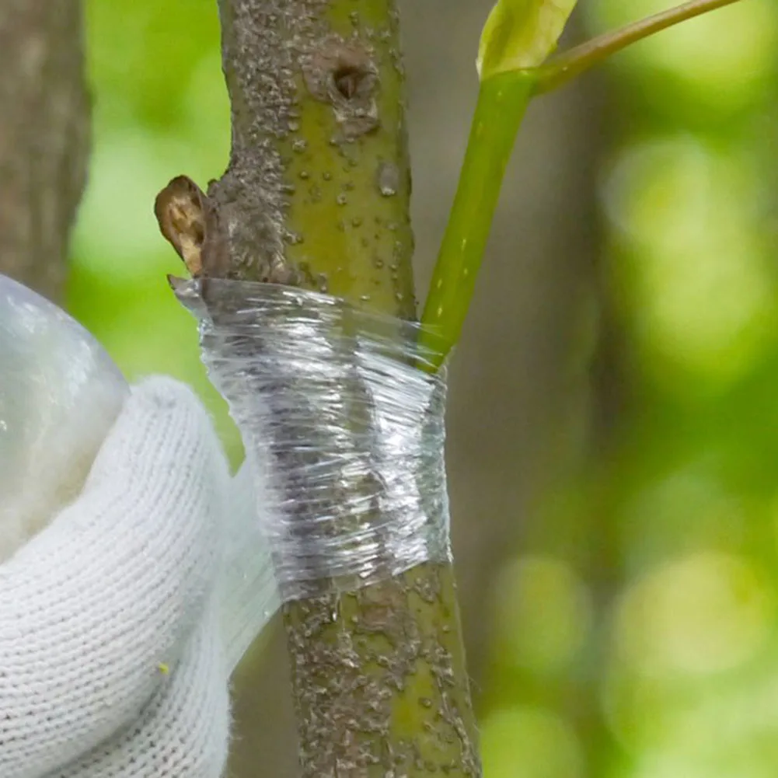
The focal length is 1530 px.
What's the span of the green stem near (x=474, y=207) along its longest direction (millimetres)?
43 mm
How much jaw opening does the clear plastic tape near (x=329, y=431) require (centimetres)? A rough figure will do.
3 cm
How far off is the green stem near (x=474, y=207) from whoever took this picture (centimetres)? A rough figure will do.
22 cm
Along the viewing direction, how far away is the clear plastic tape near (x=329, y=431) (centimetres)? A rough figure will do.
22 cm
